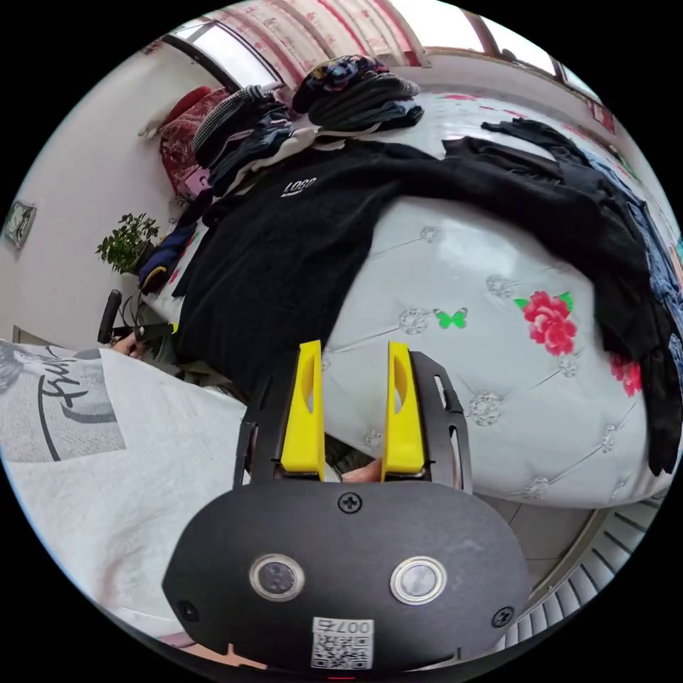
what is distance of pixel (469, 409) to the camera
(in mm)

194

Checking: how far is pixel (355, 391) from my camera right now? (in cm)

25.4

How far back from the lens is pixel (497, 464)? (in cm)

16.4

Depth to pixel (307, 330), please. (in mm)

301

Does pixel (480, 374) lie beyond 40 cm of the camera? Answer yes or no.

no

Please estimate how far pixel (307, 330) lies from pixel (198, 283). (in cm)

44.2

